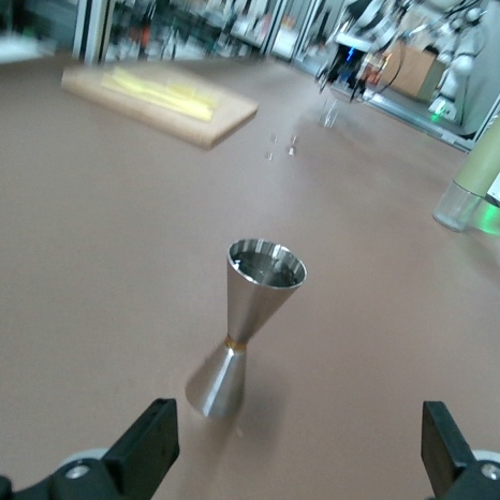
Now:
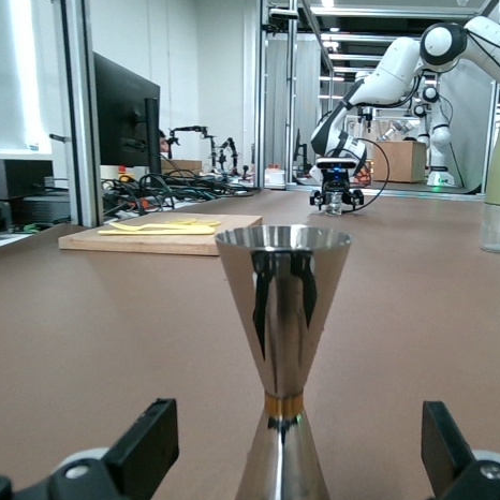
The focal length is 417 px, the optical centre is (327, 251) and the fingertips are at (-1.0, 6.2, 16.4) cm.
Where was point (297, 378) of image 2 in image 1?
[248, 334]
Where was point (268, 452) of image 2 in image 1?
[219, 362]
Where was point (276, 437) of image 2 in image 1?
[225, 357]
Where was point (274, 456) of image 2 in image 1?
[223, 366]
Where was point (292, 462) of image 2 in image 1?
[231, 375]
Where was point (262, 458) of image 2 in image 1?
[214, 365]
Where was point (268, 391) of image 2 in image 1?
[230, 335]
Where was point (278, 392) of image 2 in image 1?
[235, 338]
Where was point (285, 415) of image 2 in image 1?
[235, 350]
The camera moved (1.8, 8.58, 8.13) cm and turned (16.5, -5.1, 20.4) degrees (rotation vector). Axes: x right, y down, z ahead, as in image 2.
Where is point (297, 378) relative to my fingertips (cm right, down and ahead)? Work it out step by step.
Match in image 1: (248, 334)
Lens distortion: small
Corrected for the turn = (248, 334) rotated by (-16.5, 5.1, -20.4) degrees = (339, 485)
Parallax in y = 485 - 378 = 107 px
Pixels from centre = 485 - 251 = 234 px
Depth = (focal length * move down - pixels from centre * move ahead) / parallax = (417 * 8.58 - 234 * 8.13) / 107 = (3577.86 - 1902.42) / 107 = 1675.44 / 107 = 15.7 cm
Right of the camera = (x - centre x) * depth / focal length = (297 - 327) * 15.7 / 417 = -1.1 cm
Down from the camera = (y - centre y) * depth / focal length = (378 - 251) * 15.7 / 417 = 4.8 cm
Offset = (right, down, depth) - fingertips = (-1.1, 4.8, 15.7) - (-1.0, 6.2, 16.4) = (-0.1, -1.4, -0.7) cm
Between the fingers? maybe
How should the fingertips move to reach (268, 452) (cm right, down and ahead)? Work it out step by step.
Match in image 1: (219, 362)
Lens distortion: small
Corrected for the turn = (219, 362) rotated by (-16.5, 5.1, -20.4) degrees = (319, 530)
Parallax in y = 530 - 452 = 78 px
Pixels from centre = 530 - 251 = 279 px
Depth = (focal length * move down - pixels from centre * move ahead) / parallax = (417 * 8.58 - 279 * 8.13) / 78 = (3577.86 - 2268.27) / 78 = 1309.59 / 78 = 16.8 cm
Right of the camera = (x - centre x) * depth / focal length = (268 - 327) * 16.8 / 417 = -2.4 cm
Down from the camera = (y - centre y) * depth / focal length = (452 - 251) * 16.8 / 417 = 8.1 cm
Offset = (right, down, depth) - fingertips = (-2.4, 8.1, 16.8) - (-1.0, 6.2, 16.4) = (-1.4, 1.9, 0.4) cm
Between the fingers? no
